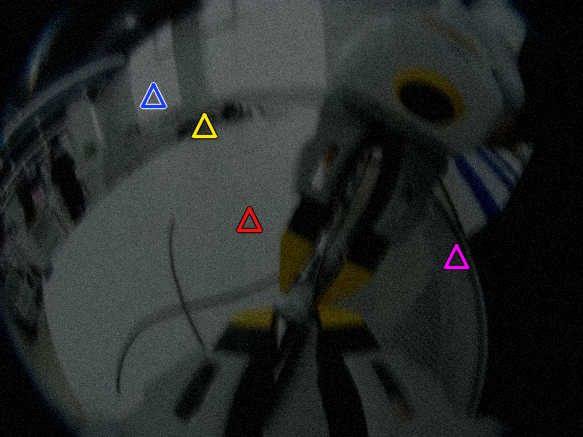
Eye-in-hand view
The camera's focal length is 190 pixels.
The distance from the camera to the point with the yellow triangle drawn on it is 144.1 cm.
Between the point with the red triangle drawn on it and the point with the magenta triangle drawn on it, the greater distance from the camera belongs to the point with the red triangle drawn on it.
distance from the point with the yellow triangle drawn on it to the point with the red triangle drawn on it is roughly 145.9 cm
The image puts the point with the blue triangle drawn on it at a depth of 223.5 cm.
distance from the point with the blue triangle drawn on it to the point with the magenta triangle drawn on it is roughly 411.7 cm
